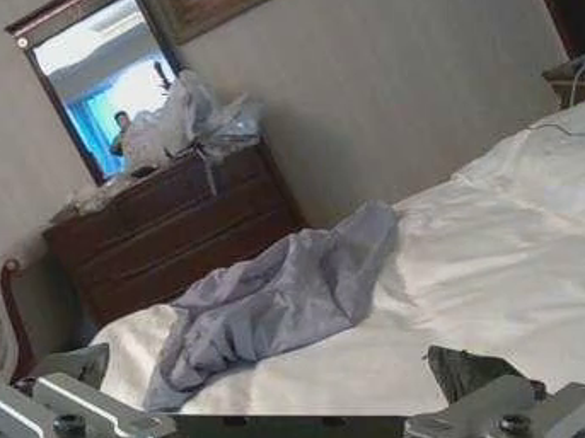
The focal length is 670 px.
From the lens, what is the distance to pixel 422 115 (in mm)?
3609

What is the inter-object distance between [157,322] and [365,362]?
2.608ft

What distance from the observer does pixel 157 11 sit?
3.446 meters

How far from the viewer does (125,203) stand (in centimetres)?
314.1

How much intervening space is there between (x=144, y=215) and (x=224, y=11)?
3.856ft

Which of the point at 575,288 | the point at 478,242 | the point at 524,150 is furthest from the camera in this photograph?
the point at 524,150

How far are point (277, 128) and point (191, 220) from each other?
0.766m

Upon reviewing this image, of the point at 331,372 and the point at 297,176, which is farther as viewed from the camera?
the point at 297,176

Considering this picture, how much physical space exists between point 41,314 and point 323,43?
2000 millimetres

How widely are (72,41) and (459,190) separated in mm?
2569

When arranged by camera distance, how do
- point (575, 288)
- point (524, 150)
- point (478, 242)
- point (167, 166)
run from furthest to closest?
point (167, 166), point (524, 150), point (478, 242), point (575, 288)

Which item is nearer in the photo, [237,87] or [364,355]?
[364,355]

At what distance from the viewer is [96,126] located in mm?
3520

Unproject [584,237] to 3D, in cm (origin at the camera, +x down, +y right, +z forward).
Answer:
(2.5, 40.3, 96.1)

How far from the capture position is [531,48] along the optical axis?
3.556 meters

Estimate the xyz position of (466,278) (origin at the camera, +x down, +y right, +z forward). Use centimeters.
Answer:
(9.0, 26.2, 104.0)

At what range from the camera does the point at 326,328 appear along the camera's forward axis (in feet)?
3.573

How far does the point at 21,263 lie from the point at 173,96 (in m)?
1.057

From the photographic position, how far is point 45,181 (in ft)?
11.862

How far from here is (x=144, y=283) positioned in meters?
3.227

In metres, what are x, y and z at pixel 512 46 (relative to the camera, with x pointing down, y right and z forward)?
(-0.901, 1.140, 3.552)

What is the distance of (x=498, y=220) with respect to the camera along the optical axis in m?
1.227

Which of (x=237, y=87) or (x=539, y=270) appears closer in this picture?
(x=539, y=270)
